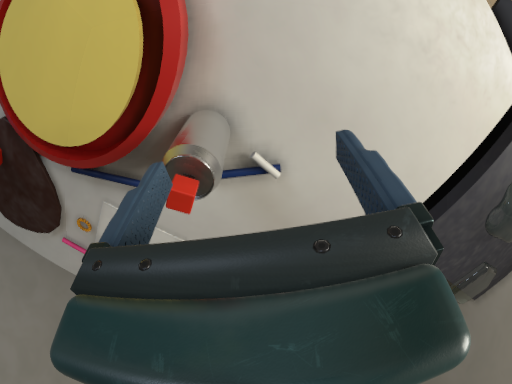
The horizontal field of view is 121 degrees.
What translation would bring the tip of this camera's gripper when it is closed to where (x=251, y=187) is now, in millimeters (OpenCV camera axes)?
(-4, 12, 316)

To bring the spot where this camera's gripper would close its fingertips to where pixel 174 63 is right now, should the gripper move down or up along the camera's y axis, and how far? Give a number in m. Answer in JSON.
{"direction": "up", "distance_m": 0.154}

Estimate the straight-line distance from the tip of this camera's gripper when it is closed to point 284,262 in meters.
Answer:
0.10

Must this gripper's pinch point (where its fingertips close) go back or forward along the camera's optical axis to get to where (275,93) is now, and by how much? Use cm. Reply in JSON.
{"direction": "forward", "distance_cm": 20.6}

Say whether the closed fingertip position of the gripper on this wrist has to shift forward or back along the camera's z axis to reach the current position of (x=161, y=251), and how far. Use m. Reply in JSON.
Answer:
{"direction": "back", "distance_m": 0.083}

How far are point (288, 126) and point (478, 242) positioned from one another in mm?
814

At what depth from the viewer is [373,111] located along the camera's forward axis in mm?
370

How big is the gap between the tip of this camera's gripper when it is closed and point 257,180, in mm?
306

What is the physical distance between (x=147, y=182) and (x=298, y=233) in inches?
4.01

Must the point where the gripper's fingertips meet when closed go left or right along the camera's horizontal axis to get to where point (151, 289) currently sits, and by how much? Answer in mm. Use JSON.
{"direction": "left", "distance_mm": 23}

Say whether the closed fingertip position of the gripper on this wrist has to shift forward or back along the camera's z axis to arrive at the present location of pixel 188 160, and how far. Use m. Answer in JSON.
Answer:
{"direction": "forward", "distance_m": 0.110}

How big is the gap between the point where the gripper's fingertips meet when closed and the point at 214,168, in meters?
0.13

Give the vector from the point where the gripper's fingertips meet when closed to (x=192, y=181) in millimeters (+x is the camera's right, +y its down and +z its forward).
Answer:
(-63, 10, 100)

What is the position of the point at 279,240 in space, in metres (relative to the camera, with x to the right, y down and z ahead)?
(0.006, 0.013, 0.064)

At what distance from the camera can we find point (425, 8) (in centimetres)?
24.7

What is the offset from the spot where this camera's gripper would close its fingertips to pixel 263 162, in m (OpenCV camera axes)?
(0.017, -0.028, 0.253)

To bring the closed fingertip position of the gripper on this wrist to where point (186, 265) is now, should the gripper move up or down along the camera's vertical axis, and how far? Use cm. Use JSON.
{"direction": "down", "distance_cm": 4.1}

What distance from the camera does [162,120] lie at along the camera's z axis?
380 mm

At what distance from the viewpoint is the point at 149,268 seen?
0.06 m

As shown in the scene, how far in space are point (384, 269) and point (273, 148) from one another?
14.90 inches
